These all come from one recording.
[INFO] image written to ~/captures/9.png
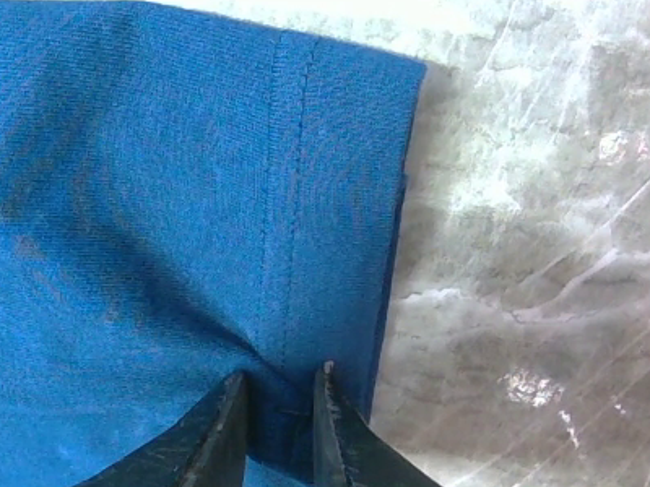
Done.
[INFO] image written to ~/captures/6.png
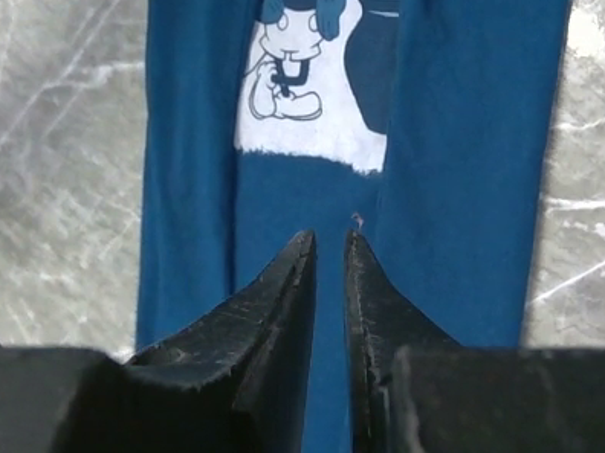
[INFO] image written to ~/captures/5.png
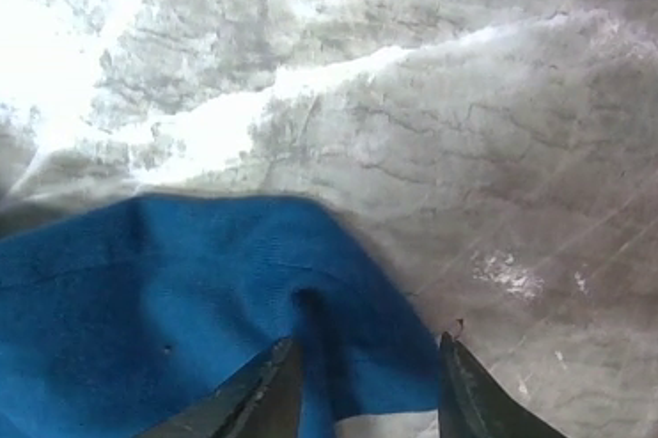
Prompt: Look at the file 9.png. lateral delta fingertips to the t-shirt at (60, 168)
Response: 46 mm to the left.

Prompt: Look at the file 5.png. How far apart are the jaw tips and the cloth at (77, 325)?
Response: Approximately 59 mm.

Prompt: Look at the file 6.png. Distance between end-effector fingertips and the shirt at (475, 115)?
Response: Approximately 153 mm.

